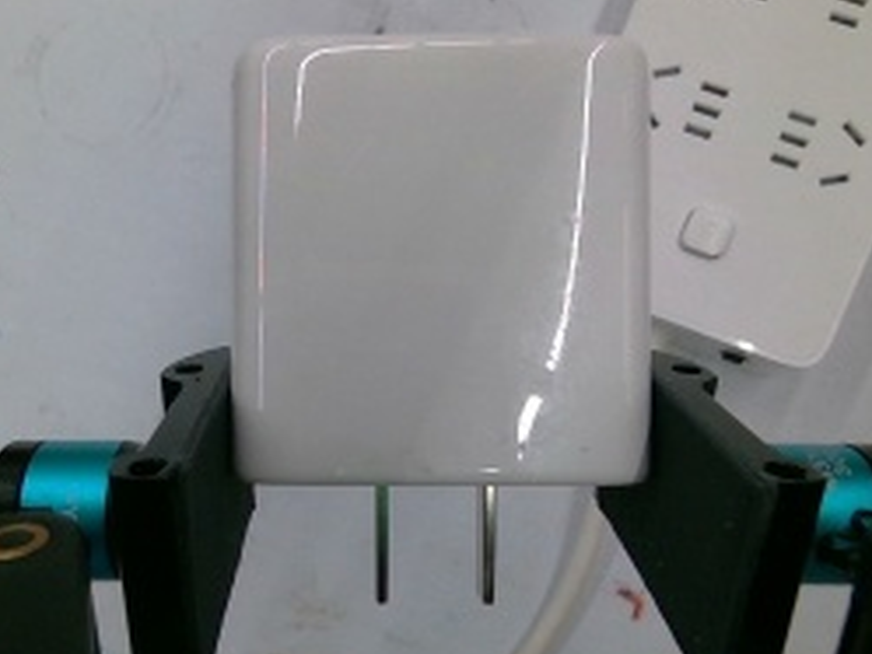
Query: Moving the power strip toward the white plug adapter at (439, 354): up or down, as seen in the picture?
[A] up
[B] down
Result: [B]
Query: Looking at the picture, would you say the white plug adapter is left or right of the power strip?
[A] right
[B] left
Result: [B]
Query: The white plug adapter stays put while the power strip is moved to it. Is that move closer to the camera or farther from the camera?
[A] farther
[B] closer
Result: [B]
Query: I need to know whether the white plug adapter is narrow enough for fingers that open to 1 inch. Is it?
[A] No
[B] Yes
Result: [A]
